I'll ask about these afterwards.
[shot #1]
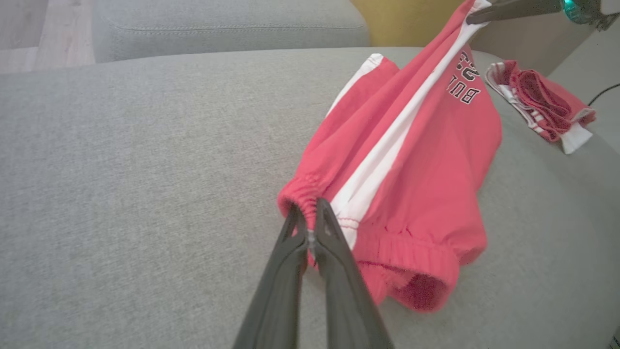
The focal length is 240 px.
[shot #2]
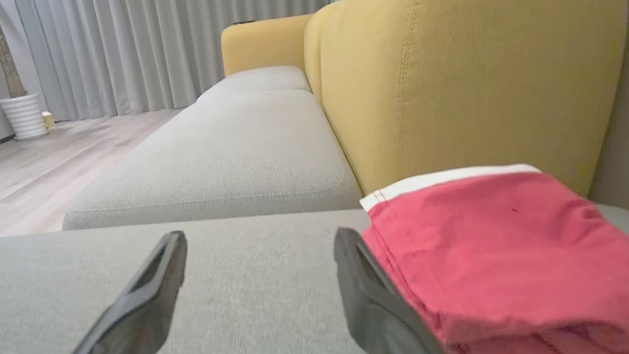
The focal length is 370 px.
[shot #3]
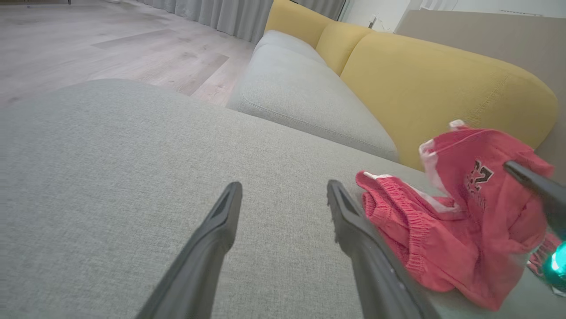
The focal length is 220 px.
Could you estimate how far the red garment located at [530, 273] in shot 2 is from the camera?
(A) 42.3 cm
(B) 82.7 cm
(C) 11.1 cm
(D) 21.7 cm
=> D
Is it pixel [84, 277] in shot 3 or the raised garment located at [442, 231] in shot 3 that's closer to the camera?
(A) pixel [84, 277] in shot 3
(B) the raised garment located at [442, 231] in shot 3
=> A
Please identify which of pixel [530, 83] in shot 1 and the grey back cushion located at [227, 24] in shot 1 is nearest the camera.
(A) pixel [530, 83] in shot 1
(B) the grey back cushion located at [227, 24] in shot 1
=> A
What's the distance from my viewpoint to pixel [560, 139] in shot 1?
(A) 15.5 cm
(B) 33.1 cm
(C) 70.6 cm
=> B
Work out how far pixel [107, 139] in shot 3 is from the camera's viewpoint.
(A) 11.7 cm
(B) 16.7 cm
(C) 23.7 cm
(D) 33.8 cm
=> C
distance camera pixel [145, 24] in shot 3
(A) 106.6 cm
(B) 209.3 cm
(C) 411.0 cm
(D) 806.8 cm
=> B
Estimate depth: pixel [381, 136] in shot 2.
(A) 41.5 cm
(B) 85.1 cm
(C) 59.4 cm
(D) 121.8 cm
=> C
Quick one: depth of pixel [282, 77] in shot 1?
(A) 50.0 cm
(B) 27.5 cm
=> B
